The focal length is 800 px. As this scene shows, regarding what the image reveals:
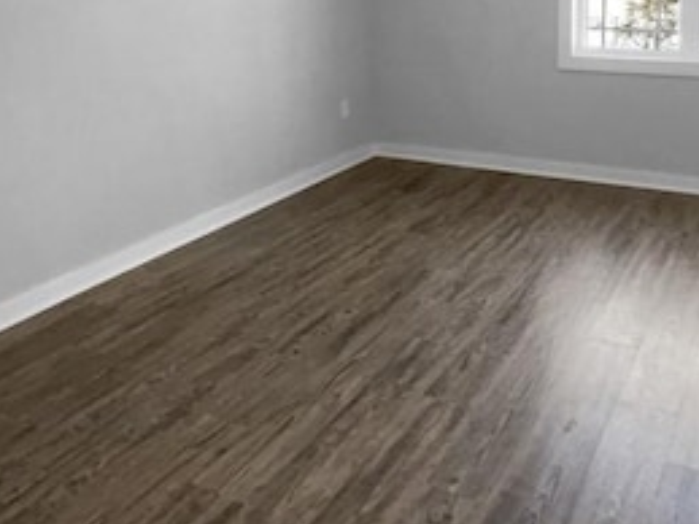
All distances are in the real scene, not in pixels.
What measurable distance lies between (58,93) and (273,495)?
201cm

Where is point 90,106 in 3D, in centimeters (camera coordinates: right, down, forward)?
(-114, -70, 353)

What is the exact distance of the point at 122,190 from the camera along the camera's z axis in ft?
12.4

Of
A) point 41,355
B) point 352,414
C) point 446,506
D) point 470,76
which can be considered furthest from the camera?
point 470,76

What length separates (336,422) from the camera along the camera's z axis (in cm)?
257

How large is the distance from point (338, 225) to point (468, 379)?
1.74m

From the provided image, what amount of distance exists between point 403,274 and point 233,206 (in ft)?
4.18

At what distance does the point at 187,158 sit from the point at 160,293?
863mm

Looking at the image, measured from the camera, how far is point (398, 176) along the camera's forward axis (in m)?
5.24

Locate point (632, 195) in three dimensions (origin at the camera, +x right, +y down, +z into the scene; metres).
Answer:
(1.68, -0.41, 4.69)

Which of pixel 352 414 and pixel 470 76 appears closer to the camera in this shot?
pixel 352 414

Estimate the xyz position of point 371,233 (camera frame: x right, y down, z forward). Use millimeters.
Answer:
(119, -169, 4207)

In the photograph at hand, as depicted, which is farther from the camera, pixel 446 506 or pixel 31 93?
pixel 31 93

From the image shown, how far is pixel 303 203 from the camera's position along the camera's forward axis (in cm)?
474

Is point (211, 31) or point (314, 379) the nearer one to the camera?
point (314, 379)

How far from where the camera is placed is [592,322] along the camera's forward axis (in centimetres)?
314

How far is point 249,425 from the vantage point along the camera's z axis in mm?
2584

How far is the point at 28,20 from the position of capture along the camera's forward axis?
10.4ft

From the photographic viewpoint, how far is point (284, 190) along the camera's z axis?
16.1 feet

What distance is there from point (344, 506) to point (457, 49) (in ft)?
12.3

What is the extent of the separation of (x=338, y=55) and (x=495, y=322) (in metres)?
2.67

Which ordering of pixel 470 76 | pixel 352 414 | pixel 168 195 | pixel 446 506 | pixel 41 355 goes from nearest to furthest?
1. pixel 446 506
2. pixel 352 414
3. pixel 41 355
4. pixel 168 195
5. pixel 470 76

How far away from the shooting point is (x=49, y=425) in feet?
8.66
